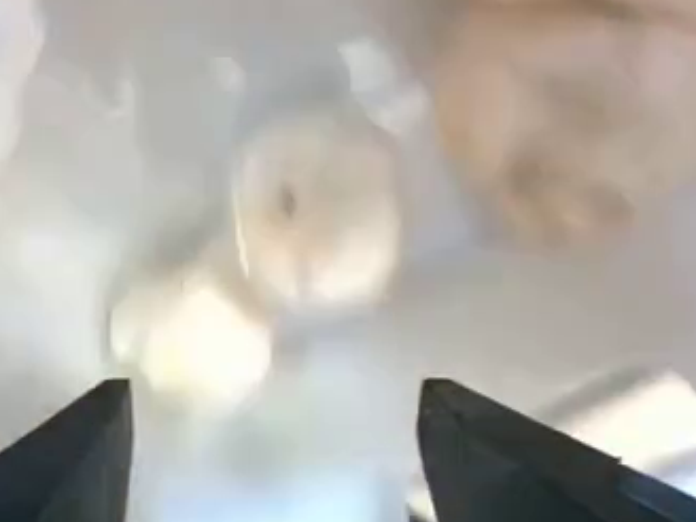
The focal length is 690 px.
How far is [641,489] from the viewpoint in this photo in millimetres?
75

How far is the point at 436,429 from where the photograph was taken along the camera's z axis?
0.334 ft

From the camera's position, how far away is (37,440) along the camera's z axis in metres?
0.076

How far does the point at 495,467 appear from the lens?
0.085 meters

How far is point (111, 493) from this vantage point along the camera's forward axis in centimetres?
8.5

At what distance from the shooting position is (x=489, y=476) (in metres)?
0.087

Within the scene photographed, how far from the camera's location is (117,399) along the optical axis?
0.302 ft
